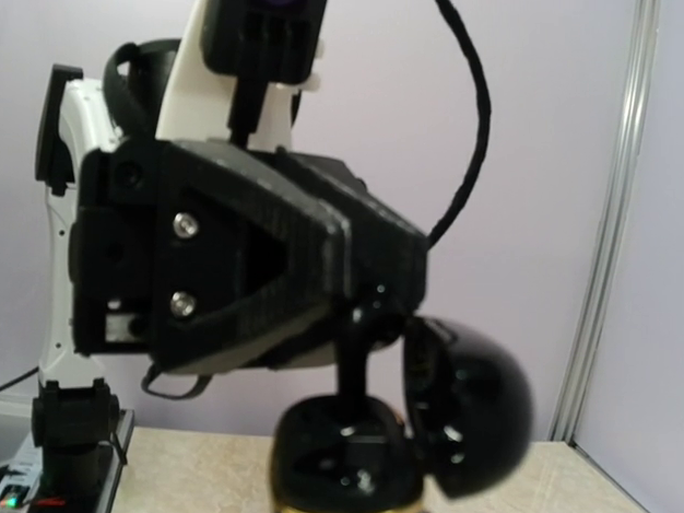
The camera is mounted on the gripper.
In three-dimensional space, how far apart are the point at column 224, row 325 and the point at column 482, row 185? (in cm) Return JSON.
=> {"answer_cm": 76.3}
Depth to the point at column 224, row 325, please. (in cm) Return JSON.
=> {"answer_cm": 13.0}
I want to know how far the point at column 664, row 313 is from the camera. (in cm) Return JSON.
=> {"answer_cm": 77.5}
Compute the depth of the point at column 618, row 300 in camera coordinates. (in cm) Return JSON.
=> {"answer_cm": 88.2}
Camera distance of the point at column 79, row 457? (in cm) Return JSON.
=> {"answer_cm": 53.6}
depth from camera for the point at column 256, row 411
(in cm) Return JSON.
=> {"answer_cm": 82.8}
